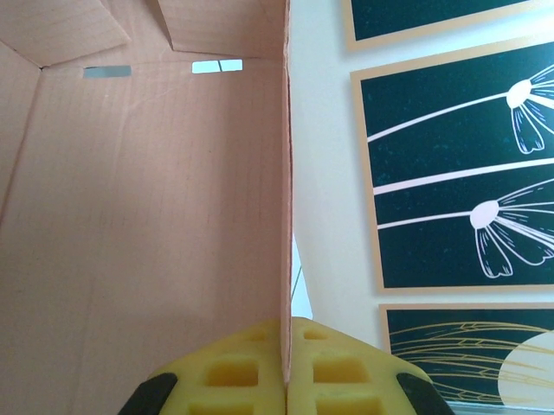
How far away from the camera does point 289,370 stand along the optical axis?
6.5 centimetres

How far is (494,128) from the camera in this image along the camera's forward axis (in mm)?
391

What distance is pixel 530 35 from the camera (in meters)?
0.347

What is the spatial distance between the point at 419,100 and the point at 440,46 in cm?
5.9

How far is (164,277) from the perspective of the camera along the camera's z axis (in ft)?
0.441

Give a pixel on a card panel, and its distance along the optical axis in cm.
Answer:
(156, 216), 14.1 cm

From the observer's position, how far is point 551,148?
15.21 inches

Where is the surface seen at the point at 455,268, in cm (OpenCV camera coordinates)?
(25.4, 8.1, 48.1)

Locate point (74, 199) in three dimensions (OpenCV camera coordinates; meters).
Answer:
(-0.086, -0.005, 0.144)

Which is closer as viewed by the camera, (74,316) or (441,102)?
(74,316)

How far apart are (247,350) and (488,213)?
0.460 metres

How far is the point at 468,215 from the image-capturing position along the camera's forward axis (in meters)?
0.444

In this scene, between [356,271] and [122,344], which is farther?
[356,271]

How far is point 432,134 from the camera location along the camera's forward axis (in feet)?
1.345

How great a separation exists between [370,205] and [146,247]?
0.377 metres

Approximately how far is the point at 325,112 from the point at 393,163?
109 millimetres

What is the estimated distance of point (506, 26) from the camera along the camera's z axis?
348 millimetres

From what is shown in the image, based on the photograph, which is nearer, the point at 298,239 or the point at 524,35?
the point at 524,35
